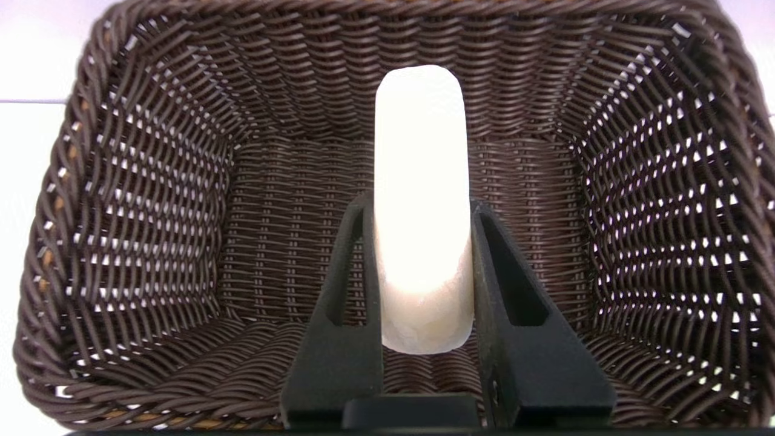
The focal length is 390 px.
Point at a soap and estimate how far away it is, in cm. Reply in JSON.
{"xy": [421, 141], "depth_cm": 15.4}
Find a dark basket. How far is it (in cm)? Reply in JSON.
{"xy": [208, 173], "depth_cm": 25.1}
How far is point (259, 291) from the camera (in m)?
0.245
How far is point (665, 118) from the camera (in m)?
0.189
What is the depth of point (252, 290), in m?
0.245
